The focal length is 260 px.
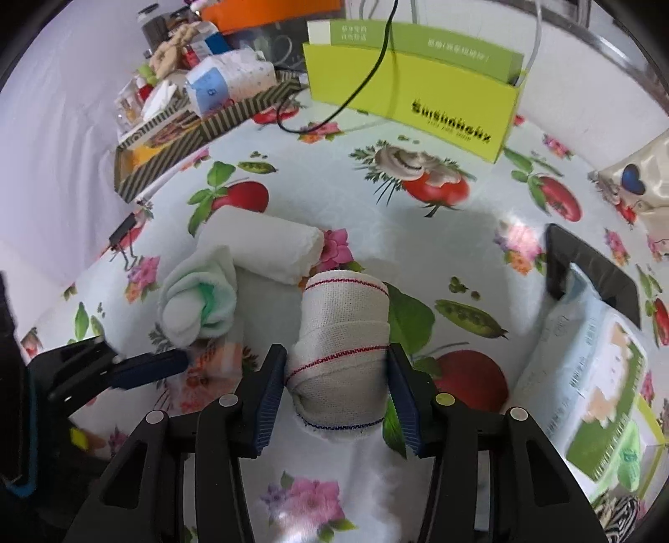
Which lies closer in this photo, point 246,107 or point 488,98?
point 488,98

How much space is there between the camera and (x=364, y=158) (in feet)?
0.760

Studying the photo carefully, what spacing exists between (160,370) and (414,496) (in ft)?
0.575

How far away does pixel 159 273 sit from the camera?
204mm

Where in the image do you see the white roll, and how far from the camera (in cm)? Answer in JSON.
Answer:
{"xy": [261, 246], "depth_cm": 17.1}

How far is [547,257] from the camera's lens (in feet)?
0.539

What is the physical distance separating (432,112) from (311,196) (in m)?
0.167

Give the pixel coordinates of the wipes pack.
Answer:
(594, 376)

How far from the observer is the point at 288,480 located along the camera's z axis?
124 mm

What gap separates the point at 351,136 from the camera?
251 mm

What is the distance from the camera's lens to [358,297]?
0.114 m

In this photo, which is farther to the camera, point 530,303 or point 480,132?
point 480,132

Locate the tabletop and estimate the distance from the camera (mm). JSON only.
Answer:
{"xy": [439, 250], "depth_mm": 180}

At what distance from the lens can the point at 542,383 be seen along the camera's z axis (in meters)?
0.092

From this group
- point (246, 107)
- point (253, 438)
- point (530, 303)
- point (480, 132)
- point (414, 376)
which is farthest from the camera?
point (246, 107)

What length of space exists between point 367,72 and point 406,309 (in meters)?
0.263

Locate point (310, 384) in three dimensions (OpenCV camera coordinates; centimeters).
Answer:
(-1.0, 4.1, 9.9)

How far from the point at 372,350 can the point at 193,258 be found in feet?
0.389

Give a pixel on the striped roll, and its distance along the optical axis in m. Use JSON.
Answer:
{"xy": [343, 351], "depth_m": 0.102}

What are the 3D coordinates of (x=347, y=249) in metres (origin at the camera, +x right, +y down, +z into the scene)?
(0.010, -0.025, 0.188)

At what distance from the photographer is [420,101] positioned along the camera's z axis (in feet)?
0.708
